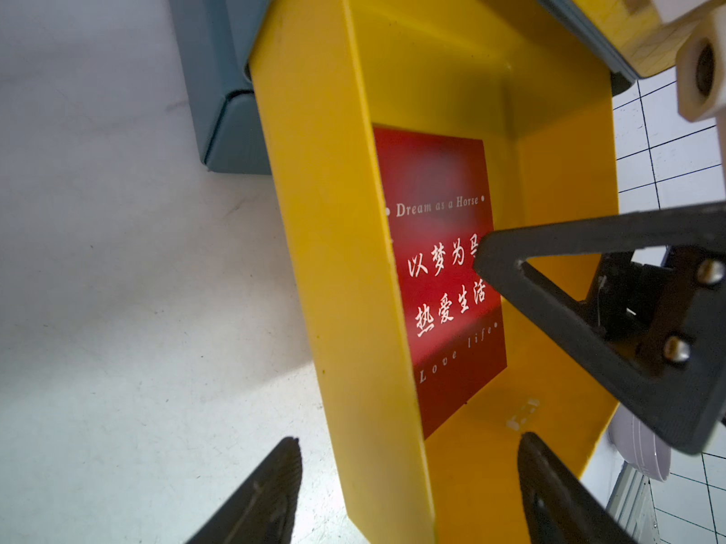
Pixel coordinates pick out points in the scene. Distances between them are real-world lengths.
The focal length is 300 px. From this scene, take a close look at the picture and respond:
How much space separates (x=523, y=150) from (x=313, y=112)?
18.4 cm

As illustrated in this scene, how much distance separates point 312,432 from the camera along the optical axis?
18.4 centimetres

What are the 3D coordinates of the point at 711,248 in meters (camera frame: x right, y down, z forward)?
(0.091, -0.006, 0.069)

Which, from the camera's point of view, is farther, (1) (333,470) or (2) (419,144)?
(1) (333,470)

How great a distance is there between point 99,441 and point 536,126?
11.04 inches

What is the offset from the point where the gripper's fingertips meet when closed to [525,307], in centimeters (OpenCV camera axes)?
(4.5, -3.9, 0.7)

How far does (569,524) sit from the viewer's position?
59 mm

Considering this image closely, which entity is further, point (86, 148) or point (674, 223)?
point (86, 148)

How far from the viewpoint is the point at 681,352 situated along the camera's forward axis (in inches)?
2.91

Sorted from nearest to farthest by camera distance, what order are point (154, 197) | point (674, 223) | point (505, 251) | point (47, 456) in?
point (674, 223) < point (505, 251) < point (47, 456) < point (154, 197)

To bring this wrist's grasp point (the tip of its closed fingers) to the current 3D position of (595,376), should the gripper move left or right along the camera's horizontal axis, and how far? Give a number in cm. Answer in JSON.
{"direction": "right", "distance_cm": 6.1}

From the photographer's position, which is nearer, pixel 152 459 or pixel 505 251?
pixel 505 251

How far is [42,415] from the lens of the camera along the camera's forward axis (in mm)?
130

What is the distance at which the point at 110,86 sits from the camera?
5.99 inches

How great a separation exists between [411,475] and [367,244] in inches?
2.29

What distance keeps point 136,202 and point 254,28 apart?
102 mm

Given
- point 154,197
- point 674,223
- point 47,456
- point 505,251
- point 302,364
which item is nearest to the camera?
point 674,223

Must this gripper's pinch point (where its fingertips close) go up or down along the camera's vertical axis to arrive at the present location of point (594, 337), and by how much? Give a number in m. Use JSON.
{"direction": "up", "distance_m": 0.031}

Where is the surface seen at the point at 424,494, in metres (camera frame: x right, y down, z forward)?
(0.016, 0.054, 0.077)

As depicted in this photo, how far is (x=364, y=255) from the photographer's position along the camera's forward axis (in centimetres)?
7.6

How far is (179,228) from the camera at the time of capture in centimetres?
16.0

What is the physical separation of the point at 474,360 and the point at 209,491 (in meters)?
0.15

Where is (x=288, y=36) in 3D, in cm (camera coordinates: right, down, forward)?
(-1.8, -5.6, 8.0)

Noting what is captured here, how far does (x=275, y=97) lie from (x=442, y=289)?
0.11 meters

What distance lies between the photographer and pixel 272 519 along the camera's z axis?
0.264ft

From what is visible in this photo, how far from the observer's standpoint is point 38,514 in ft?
0.42

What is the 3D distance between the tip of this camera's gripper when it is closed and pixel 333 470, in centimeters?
11.7
